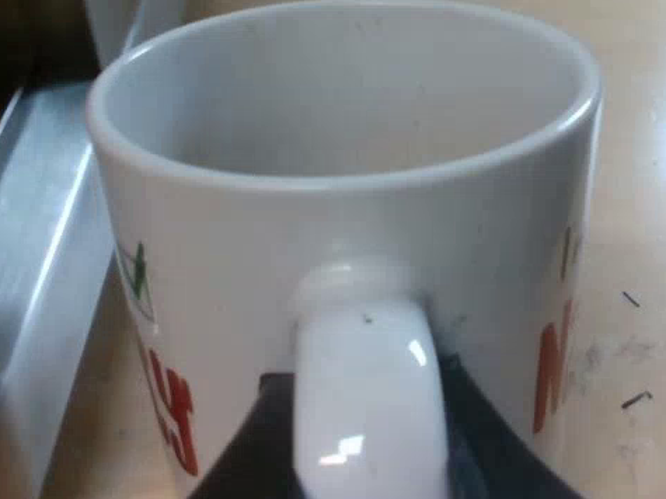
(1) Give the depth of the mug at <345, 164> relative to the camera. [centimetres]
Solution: Roughly 18.3cm
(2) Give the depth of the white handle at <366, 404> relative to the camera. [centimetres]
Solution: Roughly 9.2cm
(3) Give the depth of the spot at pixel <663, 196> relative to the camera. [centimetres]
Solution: Roughly 30.0cm
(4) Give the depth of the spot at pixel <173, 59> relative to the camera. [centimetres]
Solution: Roughly 16.2cm
